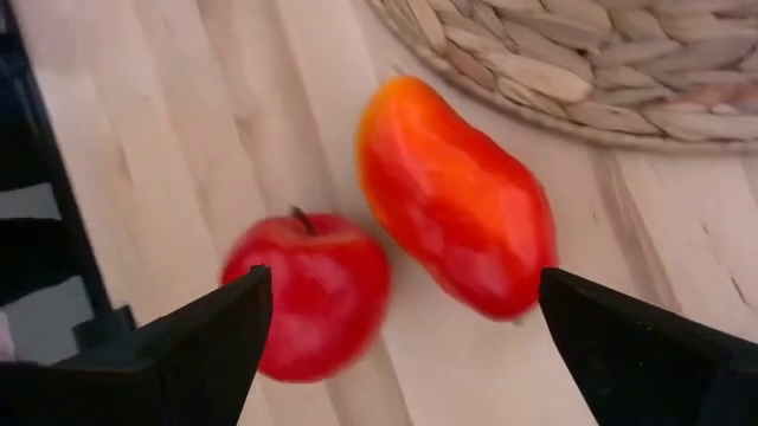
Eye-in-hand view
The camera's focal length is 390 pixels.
Query: How far does the arm still need to advance before the fingertips are even with the glossy red apple at column 325, row 258? In mm, please. Format: JSON
Result: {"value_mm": 50}
Query: Camera view: the glossy red apple at column 325, row 258 left or right of the gripper? Format: JSON
Result: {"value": "left"}
Query: How much more must the gripper move forward for its fingers to be level with the basket at column 628, row 72? In mm, please. Format: JSON
Result: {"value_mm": 80}
Query: What is the distance that the fingertips are from the pepper at column 456, row 199? In mm, please. Format: JSON
Result: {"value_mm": 55}
Query: Operator question: is the basket at column 628, row 72 on the right of the gripper? Format: JSON
Result: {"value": true}
Query: Tell me whether the basket at column 628, row 72 is above or below the gripper axis in the wrist view, and how far. In mm, please. Format: JSON Use signs: + is down.
Result: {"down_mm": -56}
